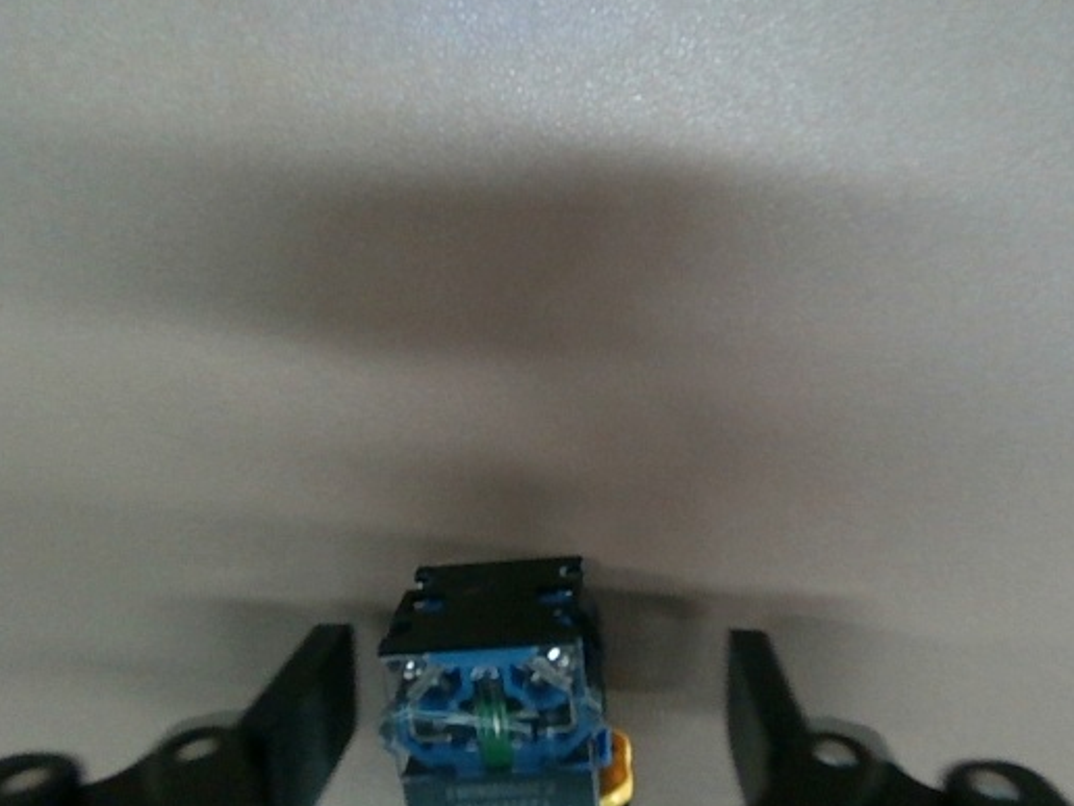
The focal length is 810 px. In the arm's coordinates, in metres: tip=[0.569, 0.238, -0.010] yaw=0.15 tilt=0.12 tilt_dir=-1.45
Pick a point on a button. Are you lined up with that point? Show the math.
Button: pixel (494, 721)
Spot straight below the gripper: (547, 663)
Gap right in the image ≈ -0.006 m
Gap up in the image ≈ 0.011 m (as if seen from straight overhead; perspective puts the point's pixel below the landing spot)
Image right, in the arm's axes = (cos(yaw), sin(yaw)) = (cos(0.15), sin(0.15)) = (0.989, 0.149)
Image up, in the arm's axes = (-sin(yaw), cos(yaw)) = (-0.149, 0.989)
Move = gap right × image right + gap up × image up = -0.006 × (0.989, 0.149) + 0.011 × (-0.149, 0.989) = (-0.008, 0.010) m
New position = tip + move = (0.569, 0.238) + (-0.008, 0.010) = (0.561, 0.248) m
Length of the move = √((-0.008)² + 0.010²) = 0.013 m
Lined up (within 0.02 m)? 0.013 < 0.02, so yes
